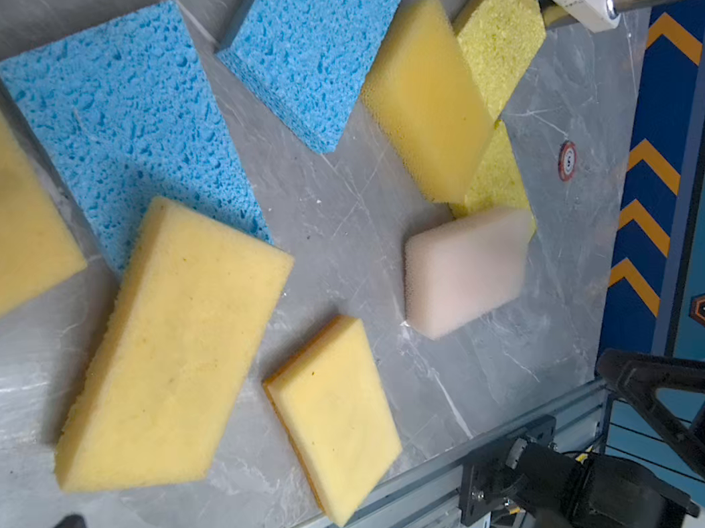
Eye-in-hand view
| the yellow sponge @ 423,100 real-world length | 119 mm |
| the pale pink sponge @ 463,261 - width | 79 mm |
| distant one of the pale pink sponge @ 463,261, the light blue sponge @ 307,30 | the pale pink sponge |
